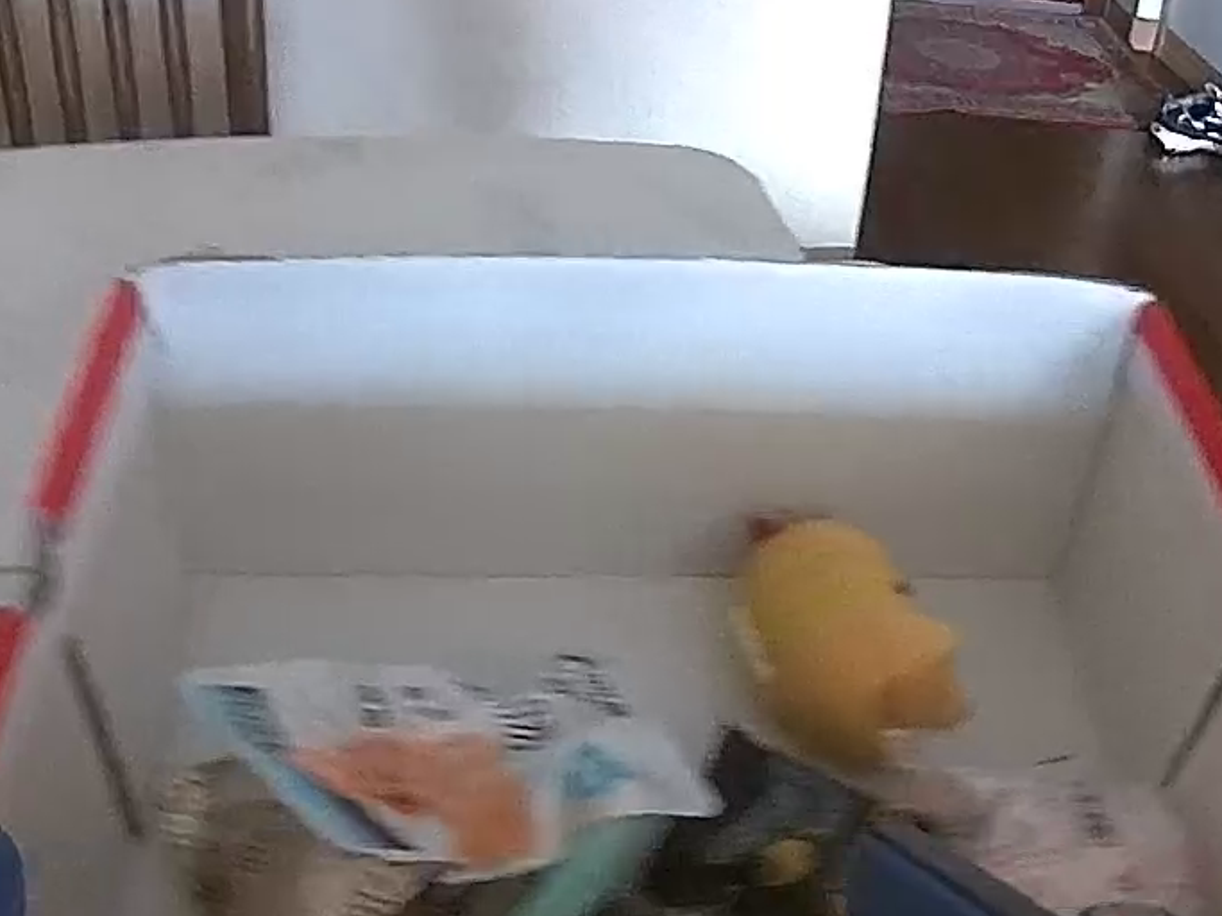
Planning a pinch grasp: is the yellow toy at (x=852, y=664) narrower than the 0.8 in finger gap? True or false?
False.
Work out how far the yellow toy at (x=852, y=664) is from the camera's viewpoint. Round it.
~0.32 m.
